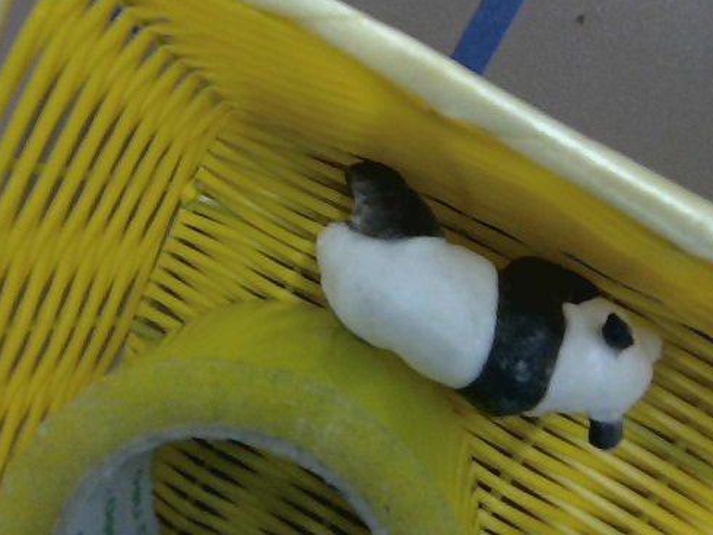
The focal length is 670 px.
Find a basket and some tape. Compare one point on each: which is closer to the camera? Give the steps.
Basket: at (117, 180), depth ≈ 17.0 cm
Tape: at (271, 374), depth ≈ 14.1 cm
Comparison: 14.1 < 17.0
Closer: tape
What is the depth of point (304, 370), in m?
0.144
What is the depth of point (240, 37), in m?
0.143
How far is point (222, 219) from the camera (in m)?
0.191
